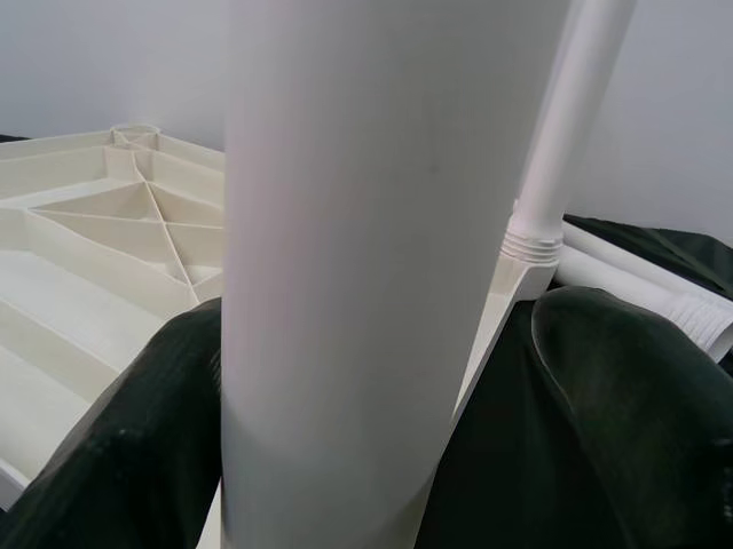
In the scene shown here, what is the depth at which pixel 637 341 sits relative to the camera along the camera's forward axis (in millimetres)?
71

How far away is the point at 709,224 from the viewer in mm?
403

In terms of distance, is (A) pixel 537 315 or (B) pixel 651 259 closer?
(A) pixel 537 315

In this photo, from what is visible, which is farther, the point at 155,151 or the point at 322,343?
the point at 155,151

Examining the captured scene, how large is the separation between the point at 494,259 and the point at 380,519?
0.043 meters

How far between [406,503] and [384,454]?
0.045ft

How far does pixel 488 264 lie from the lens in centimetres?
6.0

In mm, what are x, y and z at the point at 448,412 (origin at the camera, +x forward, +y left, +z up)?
(67, -12, -21)

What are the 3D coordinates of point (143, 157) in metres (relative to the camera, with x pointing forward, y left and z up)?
(0.432, 0.210, 0.105)

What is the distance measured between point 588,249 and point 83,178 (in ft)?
1.575

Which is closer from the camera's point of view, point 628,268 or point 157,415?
point 157,415

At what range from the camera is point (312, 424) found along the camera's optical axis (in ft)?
0.195

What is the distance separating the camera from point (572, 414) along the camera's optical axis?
0.277 ft

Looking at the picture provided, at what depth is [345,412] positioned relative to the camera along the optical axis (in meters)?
0.059

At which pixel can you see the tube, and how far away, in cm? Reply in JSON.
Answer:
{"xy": [367, 285], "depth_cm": 5.4}

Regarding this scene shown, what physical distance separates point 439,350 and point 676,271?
445mm

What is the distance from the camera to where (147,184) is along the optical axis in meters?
0.435

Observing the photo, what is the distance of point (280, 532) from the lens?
68mm
